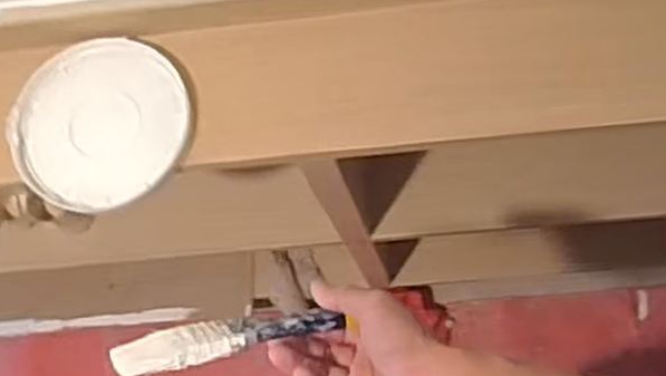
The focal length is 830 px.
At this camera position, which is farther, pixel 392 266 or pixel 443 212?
pixel 392 266

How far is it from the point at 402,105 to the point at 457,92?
13.0 centimetres

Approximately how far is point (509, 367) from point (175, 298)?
1.084 m

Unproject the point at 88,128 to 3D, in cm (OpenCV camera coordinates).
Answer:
(-23.8, -5.8, 81.3)

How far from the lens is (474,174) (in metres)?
1.088

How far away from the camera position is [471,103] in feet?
5.038

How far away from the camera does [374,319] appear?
1.774ft

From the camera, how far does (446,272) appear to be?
1.542 metres

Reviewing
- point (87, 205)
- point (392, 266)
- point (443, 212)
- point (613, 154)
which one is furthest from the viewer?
point (613, 154)

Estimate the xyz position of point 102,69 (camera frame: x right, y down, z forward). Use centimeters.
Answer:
(-22.9, -11.7, 82.8)

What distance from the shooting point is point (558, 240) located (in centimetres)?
151.0

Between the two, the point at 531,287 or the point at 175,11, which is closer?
the point at 175,11

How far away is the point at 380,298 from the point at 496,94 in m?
1.070

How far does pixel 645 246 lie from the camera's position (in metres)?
1.522

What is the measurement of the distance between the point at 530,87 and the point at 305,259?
1.753 ft

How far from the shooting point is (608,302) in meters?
1.526

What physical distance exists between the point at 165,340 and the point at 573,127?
3.943 feet

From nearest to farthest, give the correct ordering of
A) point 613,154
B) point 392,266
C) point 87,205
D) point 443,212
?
1. point 87,205
2. point 443,212
3. point 392,266
4. point 613,154

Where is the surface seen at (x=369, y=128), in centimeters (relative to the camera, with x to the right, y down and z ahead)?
(6.3, -10.1, 140.8)

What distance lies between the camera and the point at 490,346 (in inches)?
59.82

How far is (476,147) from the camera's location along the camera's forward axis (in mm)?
1084

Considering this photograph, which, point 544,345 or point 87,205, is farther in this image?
point 544,345

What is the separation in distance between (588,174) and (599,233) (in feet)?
0.443
